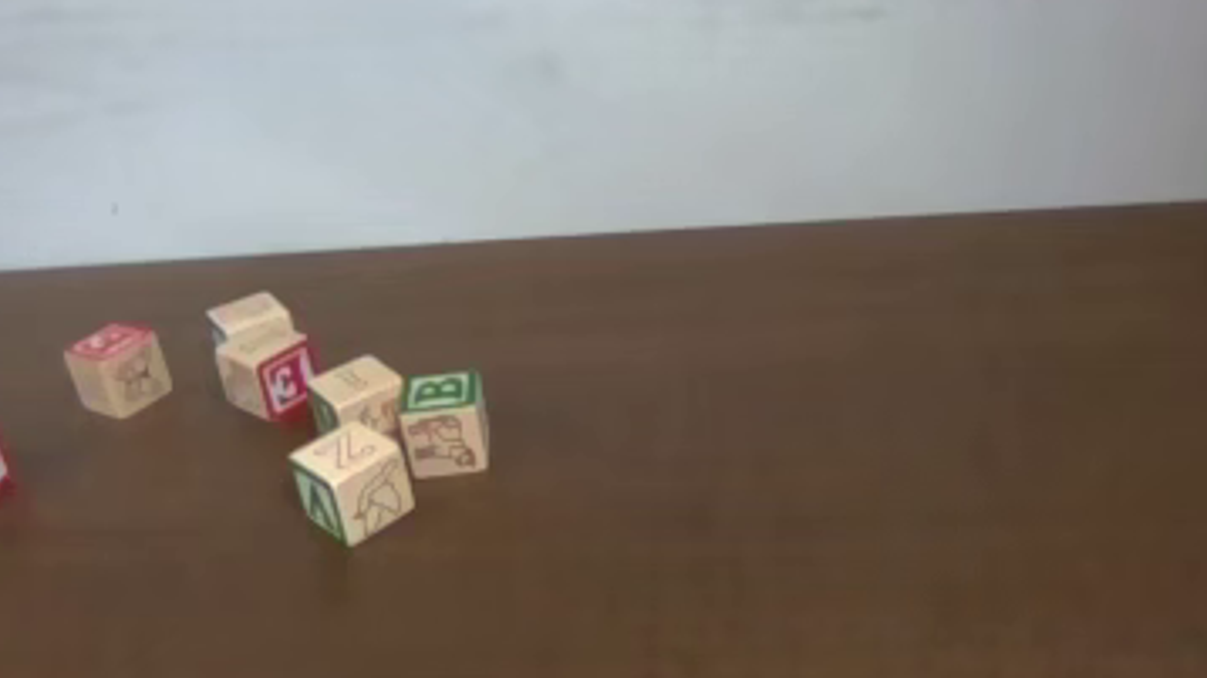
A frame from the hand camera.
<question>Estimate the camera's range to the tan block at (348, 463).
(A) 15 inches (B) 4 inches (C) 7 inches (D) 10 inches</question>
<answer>A</answer>
